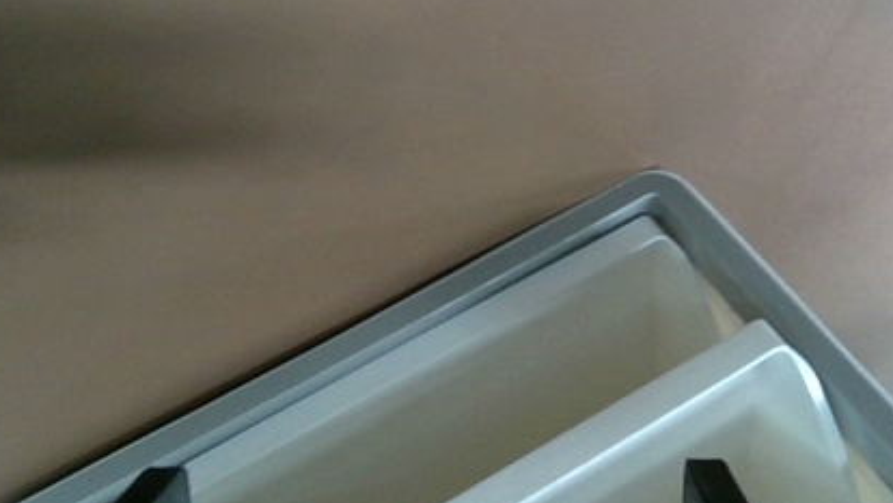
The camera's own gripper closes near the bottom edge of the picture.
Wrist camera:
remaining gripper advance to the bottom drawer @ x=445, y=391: 13cm
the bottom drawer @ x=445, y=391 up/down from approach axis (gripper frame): 3cm down
